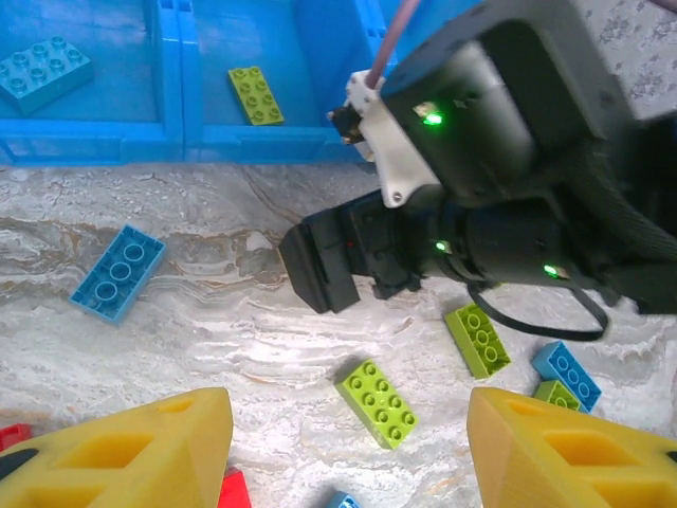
How far away from the viewer does the point at (78, 209) sit? (Unit: mm) -> Approx. 308 millimeters.
Work out how far the green lego at pixel (256, 95) is from the camera's viewpoint. (Unit: mm) -> Approx. 388 millimeters.
So how far away from us is the point at (588, 53) in this picture? (Unit: mm) -> Approx. 143 millimeters.
